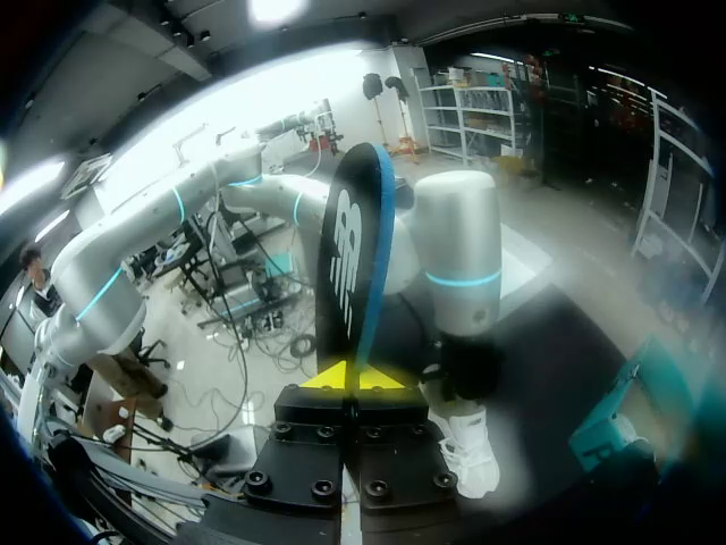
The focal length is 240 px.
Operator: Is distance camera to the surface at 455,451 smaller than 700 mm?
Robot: Yes.
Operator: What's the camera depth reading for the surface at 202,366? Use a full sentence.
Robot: Looking through the camera, the surface at 202,366 is about 1621 mm away.
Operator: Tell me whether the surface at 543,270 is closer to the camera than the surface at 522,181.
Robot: Yes.
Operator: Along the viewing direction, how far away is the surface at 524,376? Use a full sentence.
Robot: In camera coordinates, the surface at 524,376 has a depth of 412 mm.
